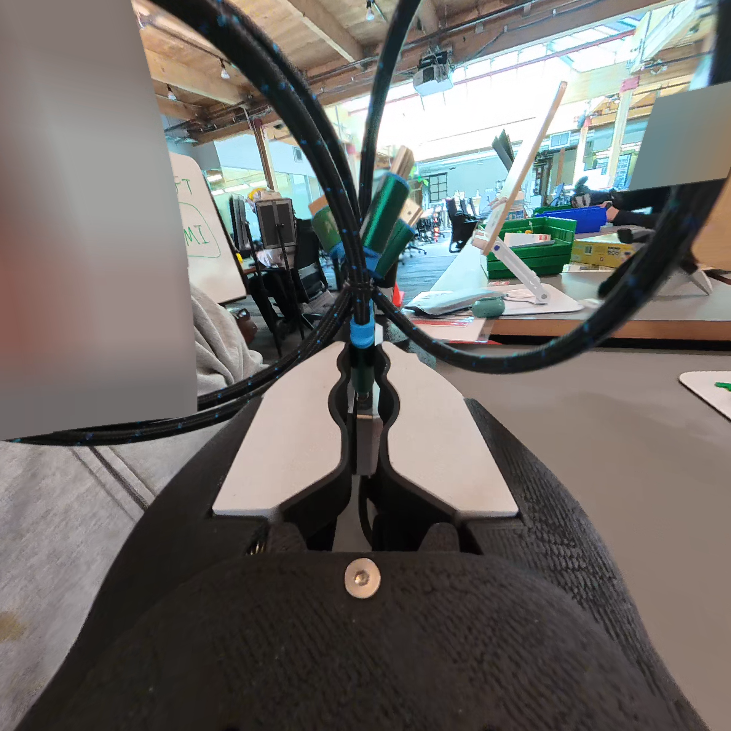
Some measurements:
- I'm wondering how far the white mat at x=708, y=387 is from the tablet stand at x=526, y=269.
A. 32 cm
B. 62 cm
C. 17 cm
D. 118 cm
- A.
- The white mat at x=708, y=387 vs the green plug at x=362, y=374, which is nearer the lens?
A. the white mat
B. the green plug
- B.
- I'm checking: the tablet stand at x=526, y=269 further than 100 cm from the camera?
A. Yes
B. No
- B.
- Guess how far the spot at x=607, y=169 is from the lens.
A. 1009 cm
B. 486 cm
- B.
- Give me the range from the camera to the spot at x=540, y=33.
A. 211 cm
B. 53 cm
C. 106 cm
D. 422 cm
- D.
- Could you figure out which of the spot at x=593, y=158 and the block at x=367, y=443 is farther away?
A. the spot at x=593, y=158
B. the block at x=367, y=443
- A.
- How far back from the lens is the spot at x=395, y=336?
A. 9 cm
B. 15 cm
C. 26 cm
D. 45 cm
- C.
